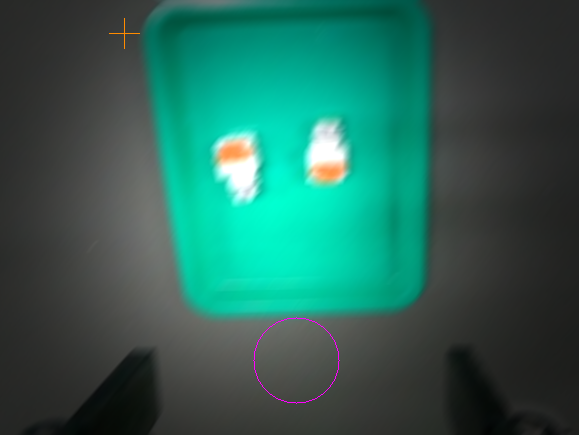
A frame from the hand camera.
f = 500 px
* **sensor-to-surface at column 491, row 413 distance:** 11.3 cm
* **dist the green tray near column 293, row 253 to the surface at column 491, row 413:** 45.3 cm
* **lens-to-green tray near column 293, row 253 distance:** 56.4 cm
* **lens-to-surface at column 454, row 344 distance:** 59.4 cm
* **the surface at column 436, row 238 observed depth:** 54.2 cm
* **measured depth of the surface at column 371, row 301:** 54.9 cm
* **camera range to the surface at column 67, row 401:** 67.5 cm
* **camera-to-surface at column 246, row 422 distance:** 66.6 cm
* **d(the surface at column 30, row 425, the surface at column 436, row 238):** 58.3 cm
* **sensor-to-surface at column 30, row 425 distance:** 69.6 cm
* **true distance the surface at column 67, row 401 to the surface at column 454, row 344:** 49.9 cm
